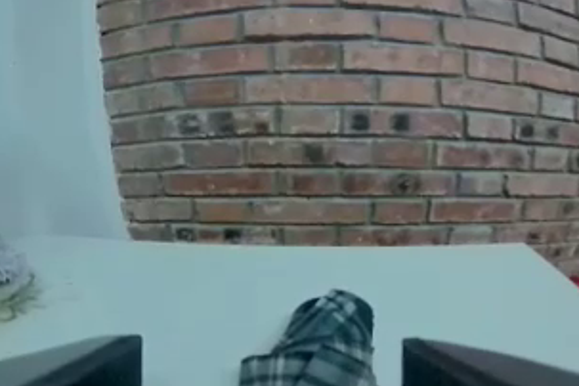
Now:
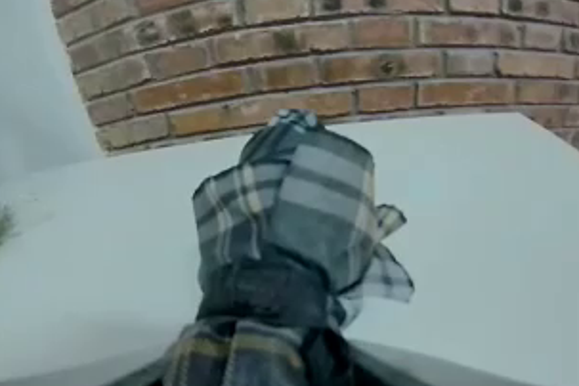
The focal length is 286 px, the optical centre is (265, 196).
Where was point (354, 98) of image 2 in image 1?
[370, 210]
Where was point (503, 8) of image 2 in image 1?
[515, 134]
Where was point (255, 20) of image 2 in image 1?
[289, 130]
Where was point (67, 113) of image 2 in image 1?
[99, 182]
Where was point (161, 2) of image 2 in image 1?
[206, 99]
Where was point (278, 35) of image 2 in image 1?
[307, 146]
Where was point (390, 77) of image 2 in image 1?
[406, 194]
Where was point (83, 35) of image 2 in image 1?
[128, 112]
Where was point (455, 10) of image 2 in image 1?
[471, 136]
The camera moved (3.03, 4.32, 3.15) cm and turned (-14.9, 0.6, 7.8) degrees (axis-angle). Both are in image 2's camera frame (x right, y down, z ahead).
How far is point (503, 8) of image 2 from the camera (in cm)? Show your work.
Match in image 1: (515, 134)
Lens distortion: too large to triangulate
Depth ≈ 39.6 cm
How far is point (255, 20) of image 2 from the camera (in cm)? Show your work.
Match in image 1: (289, 130)
Lens distortion: too large to triangulate
Depth ≈ 45.0 cm
